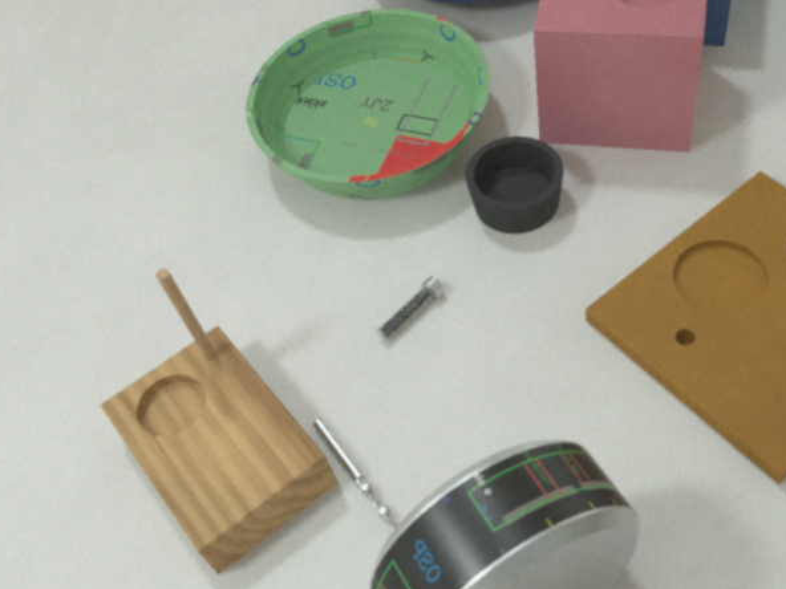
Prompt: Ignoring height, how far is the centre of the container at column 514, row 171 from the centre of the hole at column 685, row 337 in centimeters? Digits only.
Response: 10.8

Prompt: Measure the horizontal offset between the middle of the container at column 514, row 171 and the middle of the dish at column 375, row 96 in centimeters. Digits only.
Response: 8.8

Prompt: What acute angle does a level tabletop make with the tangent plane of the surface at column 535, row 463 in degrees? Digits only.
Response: 24

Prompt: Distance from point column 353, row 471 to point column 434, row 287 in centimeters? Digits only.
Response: 9.0

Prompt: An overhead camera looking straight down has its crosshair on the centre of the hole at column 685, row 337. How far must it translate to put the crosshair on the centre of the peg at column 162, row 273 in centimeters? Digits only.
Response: 19.1

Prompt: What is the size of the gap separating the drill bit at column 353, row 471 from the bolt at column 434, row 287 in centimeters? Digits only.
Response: 4.4

